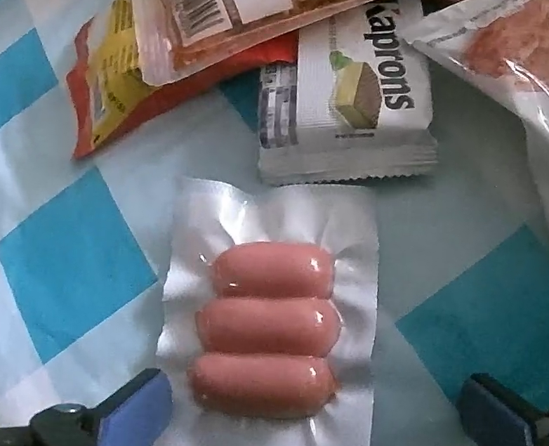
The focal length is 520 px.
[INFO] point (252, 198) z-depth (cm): 17.1
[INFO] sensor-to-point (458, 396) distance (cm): 14.2
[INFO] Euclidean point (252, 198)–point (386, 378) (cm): 7.1
